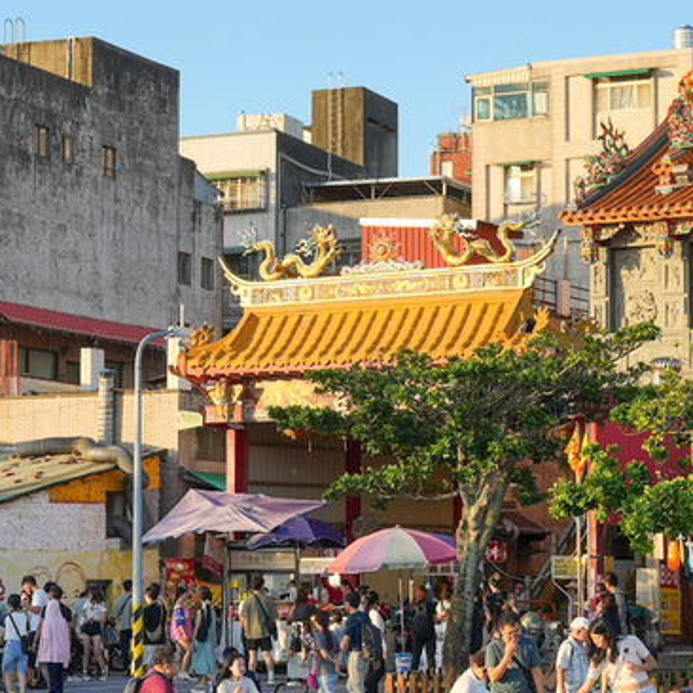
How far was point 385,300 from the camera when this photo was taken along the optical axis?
4286 centimetres

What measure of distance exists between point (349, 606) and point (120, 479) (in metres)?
12.9

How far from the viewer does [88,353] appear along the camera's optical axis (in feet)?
149

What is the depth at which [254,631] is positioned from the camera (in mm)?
32689

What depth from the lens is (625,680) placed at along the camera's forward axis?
1890cm

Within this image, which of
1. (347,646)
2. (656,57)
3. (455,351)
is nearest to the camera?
(347,646)

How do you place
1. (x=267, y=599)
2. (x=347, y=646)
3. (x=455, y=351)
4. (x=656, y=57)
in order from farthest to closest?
(x=656, y=57), (x=455, y=351), (x=267, y=599), (x=347, y=646)

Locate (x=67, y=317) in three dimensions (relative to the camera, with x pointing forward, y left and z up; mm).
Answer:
(50276, 7065, 744)

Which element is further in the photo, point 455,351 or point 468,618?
point 455,351

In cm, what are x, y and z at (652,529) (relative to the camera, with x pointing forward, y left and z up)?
(2674, -406, -243)

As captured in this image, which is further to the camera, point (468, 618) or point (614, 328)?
point (614, 328)

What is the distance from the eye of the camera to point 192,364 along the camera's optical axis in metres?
43.1

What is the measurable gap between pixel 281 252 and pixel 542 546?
24292 millimetres

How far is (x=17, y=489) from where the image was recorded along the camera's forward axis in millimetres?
39270

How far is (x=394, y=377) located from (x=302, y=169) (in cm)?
4151

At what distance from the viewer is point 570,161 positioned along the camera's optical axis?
216 ft

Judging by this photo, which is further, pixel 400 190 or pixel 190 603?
pixel 400 190

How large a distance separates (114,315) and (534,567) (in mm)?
17783

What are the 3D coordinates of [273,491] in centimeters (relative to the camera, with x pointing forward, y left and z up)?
(4511, 165, -328)

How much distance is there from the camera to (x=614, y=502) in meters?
27.6

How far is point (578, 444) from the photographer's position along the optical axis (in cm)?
3614

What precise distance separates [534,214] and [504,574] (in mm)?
24544

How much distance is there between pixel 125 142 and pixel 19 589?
23.7 meters
